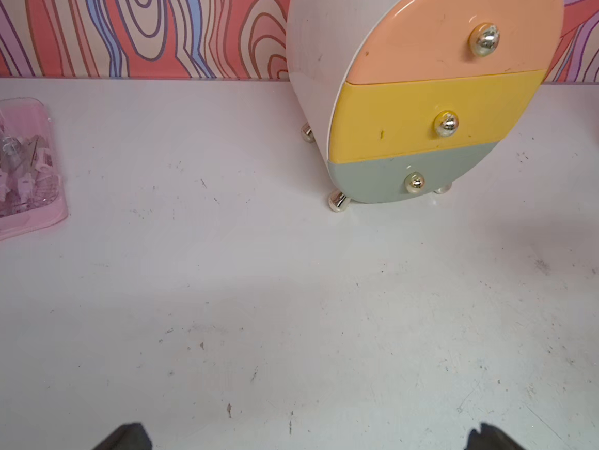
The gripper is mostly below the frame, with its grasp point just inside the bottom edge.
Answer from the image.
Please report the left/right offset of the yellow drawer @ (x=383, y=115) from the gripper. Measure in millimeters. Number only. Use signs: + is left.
-70
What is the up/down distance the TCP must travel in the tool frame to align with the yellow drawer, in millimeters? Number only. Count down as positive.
-47
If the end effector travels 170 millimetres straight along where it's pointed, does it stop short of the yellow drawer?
yes
